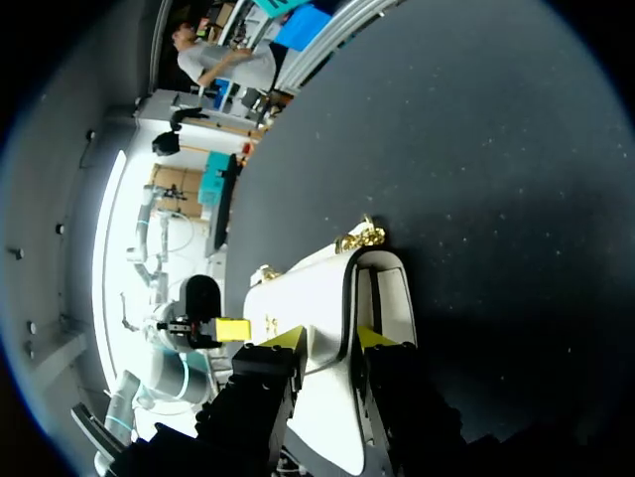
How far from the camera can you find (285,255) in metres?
0.28

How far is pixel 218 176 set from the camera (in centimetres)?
122.7

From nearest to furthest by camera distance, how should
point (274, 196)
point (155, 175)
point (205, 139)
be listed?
point (274, 196) → point (155, 175) → point (205, 139)

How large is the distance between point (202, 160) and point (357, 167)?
3386mm

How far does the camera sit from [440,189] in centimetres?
11.5

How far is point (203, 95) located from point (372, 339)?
411.1 cm

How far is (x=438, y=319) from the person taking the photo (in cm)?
10.6

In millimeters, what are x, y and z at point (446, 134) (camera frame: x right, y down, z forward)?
(79, -75, 110)

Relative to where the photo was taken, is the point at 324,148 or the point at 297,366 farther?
the point at 324,148

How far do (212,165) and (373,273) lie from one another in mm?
1467

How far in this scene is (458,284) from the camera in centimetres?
10.0

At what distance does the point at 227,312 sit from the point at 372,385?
0.66 meters

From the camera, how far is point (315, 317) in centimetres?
11.7

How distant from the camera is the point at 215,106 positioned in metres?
2.52

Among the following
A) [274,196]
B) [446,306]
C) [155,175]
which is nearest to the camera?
[446,306]

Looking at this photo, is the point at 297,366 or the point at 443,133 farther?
the point at 443,133

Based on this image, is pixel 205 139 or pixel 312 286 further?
pixel 205 139

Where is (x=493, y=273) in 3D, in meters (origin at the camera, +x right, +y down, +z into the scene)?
(0.085, 0.014, 0.083)

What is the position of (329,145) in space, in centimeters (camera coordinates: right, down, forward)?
(0.2, -11.8, 22.6)

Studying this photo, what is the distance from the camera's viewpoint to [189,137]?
2.52 m

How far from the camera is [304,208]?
0.25 m

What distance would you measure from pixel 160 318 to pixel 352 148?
0.40 meters

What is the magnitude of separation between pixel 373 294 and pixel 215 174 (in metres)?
1.45
